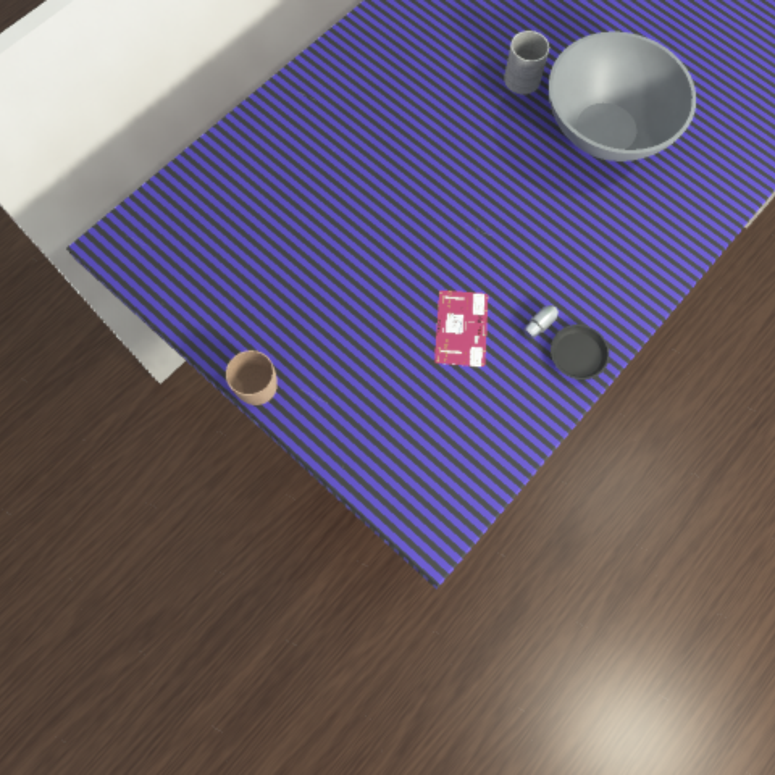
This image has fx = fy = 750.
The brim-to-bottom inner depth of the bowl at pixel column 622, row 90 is 64 millimeters.
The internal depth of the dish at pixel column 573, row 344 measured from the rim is 8 millimeters.
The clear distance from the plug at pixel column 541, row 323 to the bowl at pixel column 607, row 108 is 177 millimeters.
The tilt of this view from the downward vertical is 19 deg.
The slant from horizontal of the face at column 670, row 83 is 64 deg.
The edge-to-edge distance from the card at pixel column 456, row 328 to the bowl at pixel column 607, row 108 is 194 millimeters.
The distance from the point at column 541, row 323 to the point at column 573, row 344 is 44 millimeters.
